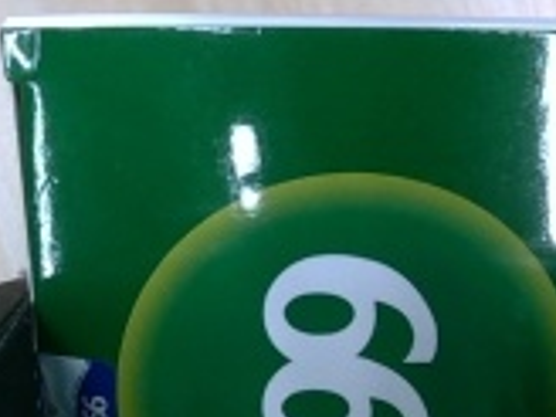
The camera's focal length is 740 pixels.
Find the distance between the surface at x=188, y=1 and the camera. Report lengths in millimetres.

229 mm.

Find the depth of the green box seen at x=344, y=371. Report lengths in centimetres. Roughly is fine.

8 cm.

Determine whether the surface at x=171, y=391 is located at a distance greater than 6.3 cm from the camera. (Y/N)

Y.

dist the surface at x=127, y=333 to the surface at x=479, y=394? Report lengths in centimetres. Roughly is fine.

4 cm.

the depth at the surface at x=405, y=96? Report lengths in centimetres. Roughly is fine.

8 cm.

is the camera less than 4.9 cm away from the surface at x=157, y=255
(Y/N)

N.

